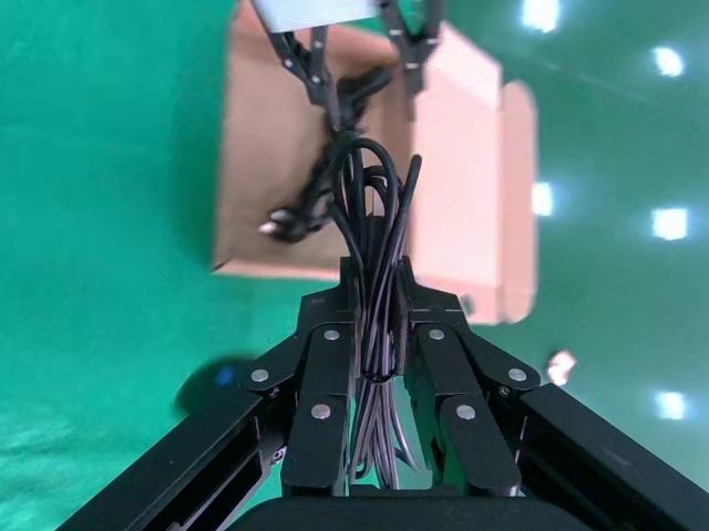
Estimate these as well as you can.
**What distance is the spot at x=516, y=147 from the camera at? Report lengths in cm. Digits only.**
61.8

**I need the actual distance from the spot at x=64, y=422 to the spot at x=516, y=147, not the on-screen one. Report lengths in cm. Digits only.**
57.0

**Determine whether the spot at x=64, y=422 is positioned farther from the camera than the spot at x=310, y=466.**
Yes.

